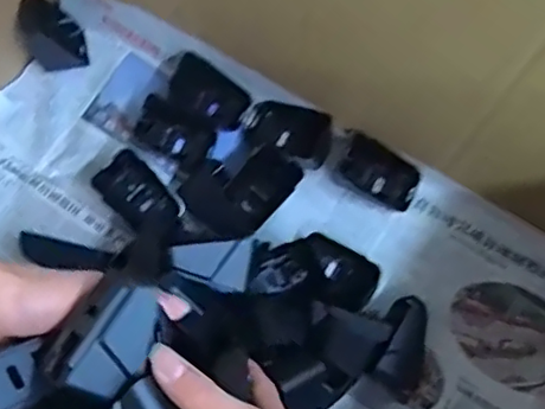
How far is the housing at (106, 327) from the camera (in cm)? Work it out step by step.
Opposite edges: (120, 280), (86, 391)
Physical span ≈ 5.9 cm
Span in the image = √((120 − 86)² + (391 − 280)²) = 116 px
Focal length ≈ 680 px
Depth = focal length × physical span ÷ span in the image = 680 × 5.9 ÷ 116 = 34.6 cm
